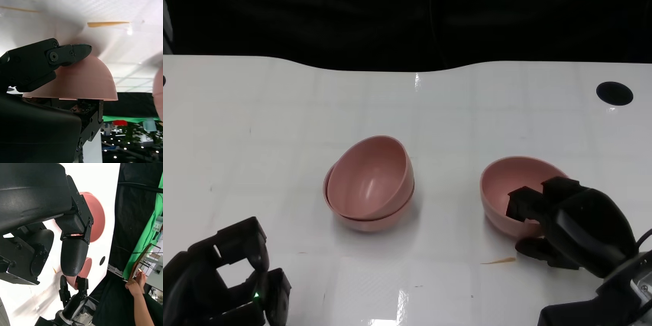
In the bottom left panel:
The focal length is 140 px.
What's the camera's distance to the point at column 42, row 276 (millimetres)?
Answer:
Maybe 390 mm.
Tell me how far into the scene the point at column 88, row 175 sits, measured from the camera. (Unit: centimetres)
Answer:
I'd say 38.4 cm.
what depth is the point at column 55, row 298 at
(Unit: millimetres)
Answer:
Roughly 503 mm.
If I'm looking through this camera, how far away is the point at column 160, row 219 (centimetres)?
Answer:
Approximately 99.8 cm.
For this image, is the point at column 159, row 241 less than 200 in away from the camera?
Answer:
yes
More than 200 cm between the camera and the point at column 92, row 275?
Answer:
no
